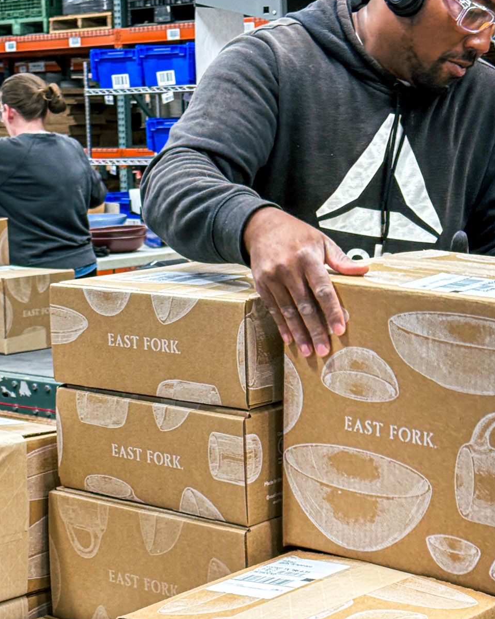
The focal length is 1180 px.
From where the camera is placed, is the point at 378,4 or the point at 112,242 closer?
the point at 378,4

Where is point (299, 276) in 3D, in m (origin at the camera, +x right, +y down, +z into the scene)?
(0.06, -0.04, 1.27)

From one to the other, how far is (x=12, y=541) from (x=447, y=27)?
0.95m

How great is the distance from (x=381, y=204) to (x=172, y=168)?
0.35 meters

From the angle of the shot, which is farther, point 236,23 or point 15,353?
point 236,23

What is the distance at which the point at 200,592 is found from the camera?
122 cm

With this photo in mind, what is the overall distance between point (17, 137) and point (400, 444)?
307cm

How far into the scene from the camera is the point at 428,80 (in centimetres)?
176

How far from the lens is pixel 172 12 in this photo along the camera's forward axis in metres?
7.40

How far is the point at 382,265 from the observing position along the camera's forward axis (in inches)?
53.5

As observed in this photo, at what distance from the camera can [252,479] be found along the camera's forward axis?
136 cm

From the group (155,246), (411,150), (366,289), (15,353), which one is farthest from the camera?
(155,246)

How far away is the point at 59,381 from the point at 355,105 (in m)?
0.61

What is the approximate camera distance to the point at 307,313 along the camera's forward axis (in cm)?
128

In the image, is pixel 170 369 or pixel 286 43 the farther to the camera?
pixel 286 43

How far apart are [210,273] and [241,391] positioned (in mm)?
255

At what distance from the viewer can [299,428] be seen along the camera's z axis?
1327mm

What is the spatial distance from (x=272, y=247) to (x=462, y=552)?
380 millimetres

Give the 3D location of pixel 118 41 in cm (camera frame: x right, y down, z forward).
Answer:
(-82, -168, 749)

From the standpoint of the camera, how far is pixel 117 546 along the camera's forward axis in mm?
1514

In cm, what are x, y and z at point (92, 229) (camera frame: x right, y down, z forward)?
(-63, -33, 484)

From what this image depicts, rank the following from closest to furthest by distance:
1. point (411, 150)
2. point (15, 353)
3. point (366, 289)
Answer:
point (366, 289) < point (411, 150) < point (15, 353)

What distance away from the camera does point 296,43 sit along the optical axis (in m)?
1.80
